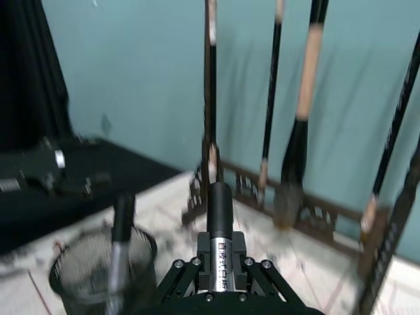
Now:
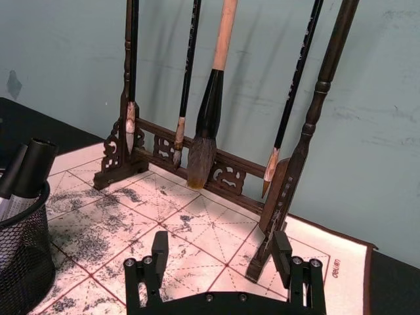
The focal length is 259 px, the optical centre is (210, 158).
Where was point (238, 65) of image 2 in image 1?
[317, 95]
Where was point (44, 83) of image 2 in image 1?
[130, 122]
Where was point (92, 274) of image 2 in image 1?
hidden
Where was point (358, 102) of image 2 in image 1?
out of view
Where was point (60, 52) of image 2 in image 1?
[142, 95]
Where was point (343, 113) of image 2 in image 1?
out of view
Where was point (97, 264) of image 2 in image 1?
hidden
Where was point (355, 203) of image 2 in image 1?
out of view
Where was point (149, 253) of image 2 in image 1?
hidden
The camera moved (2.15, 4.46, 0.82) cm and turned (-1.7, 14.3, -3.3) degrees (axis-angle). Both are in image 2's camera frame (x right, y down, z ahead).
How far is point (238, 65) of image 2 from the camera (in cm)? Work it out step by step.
Match in image 1: (317, 95)
Lens distortion: small
With the camera's turn undone = (317, 95) rotated by (1.7, -14.3, 3.3) degrees = (251, 95)
Parallax in y = 95 - 65 = 30 px
Pixels from centre = 95 - 158 = -63 px
Depth = (focal length * move down - pixels from centre * move ahead) / parallax = (259 * 4.46 - (-63) * 0.82) / 30 = (1155.14 - (-51.66)) / 30 = 1206.8 / 30 = 40.2 cm
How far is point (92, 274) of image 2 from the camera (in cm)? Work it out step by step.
Match in image 1: hidden, so can't triangulate
Estimated depth ~ 25.6 cm
